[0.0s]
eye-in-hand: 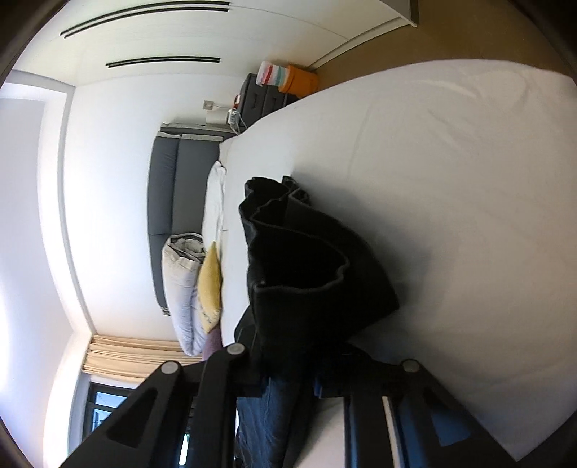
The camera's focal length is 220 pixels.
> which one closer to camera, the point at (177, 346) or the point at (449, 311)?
That would be the point at (449, 311).
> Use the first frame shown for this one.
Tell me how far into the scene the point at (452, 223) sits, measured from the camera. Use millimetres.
The depth is 63 millimeters.
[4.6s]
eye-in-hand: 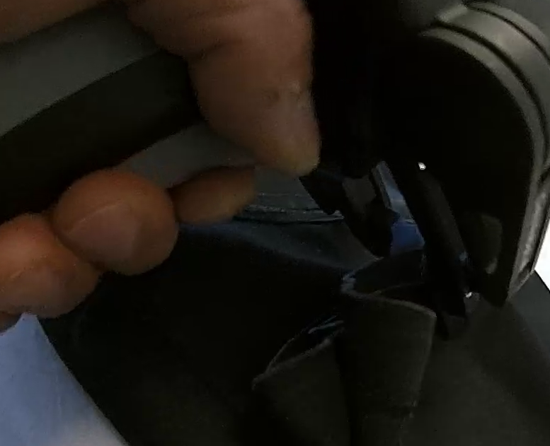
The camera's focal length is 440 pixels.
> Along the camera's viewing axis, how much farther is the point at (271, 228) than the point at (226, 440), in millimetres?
The point at (271, 228) is farther by 79 millimeters.
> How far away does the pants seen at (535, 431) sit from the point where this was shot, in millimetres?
I'd estimate 133 millimeters.
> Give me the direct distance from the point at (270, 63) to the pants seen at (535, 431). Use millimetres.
Somewhere around 160 millimeters.
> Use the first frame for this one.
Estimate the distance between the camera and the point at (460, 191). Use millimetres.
Looks like 58 millimeters.
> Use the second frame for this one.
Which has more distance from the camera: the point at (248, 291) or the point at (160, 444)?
That's the point at (248, 291).
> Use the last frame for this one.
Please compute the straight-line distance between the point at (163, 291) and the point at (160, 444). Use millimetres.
About 55 millimeters apart.
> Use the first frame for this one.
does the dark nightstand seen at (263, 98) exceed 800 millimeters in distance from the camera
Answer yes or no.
Yes.
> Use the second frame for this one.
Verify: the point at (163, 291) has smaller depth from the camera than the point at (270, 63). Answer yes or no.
No.
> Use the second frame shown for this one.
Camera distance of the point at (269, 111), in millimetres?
Estimated at 71 millimeters.
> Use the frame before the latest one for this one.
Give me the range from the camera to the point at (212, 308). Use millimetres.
Roughly 906 millimeters from the viewpoint.
